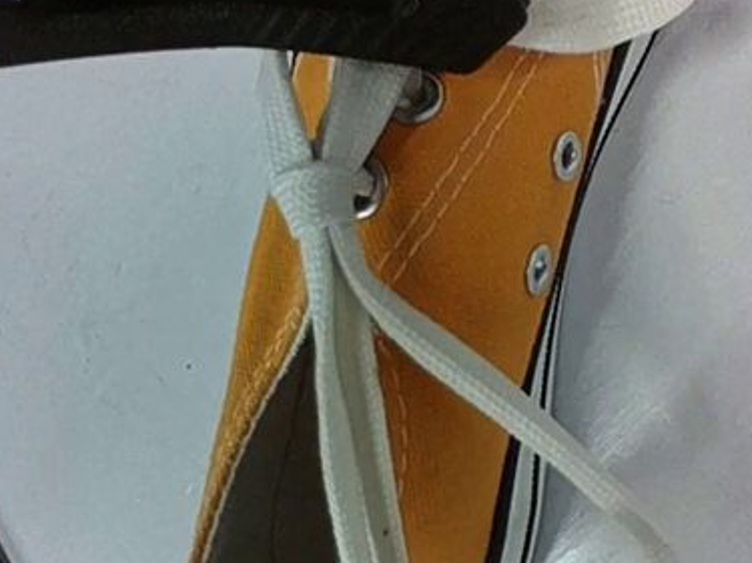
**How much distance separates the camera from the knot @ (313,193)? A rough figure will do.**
approx. 0.09m

